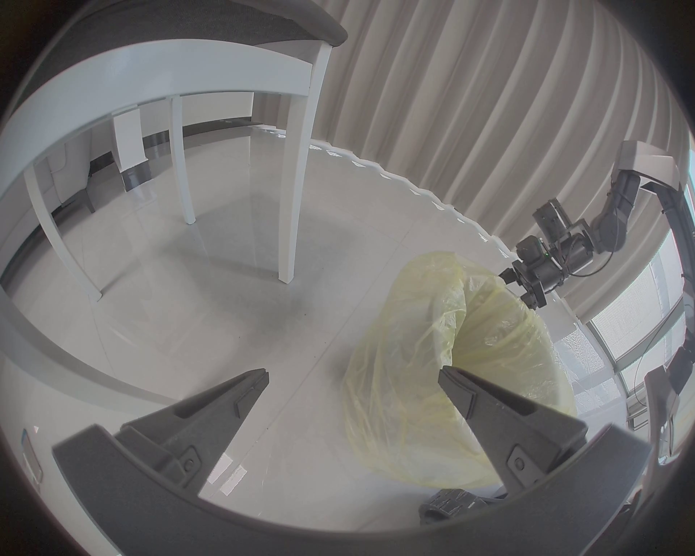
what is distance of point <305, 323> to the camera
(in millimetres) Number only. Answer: 373
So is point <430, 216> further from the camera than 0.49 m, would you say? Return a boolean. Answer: true
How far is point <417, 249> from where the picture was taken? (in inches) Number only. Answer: 26.4
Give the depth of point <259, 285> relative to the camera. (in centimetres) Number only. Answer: 39.4
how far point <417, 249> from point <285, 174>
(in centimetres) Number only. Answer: 54.8
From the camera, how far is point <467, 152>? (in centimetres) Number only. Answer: 82.7
